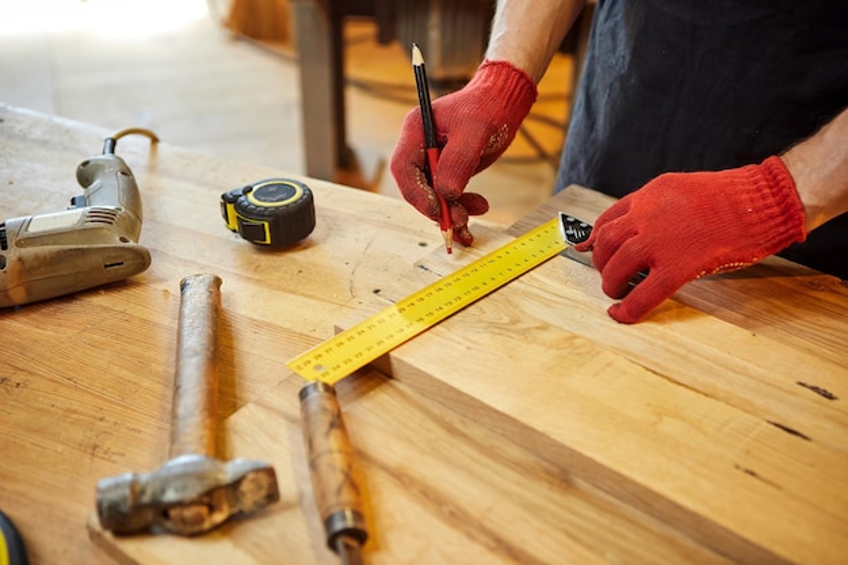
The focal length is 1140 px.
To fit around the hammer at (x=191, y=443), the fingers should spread 11.2 centimetres.
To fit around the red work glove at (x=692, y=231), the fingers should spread 8.5 centimetres.
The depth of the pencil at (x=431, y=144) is 98.4 centimetres.
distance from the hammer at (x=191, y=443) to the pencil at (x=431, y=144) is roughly 35.1 centimetres
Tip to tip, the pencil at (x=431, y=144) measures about 18.2 centimetres.
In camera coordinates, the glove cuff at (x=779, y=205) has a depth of 88.9 centimetres.
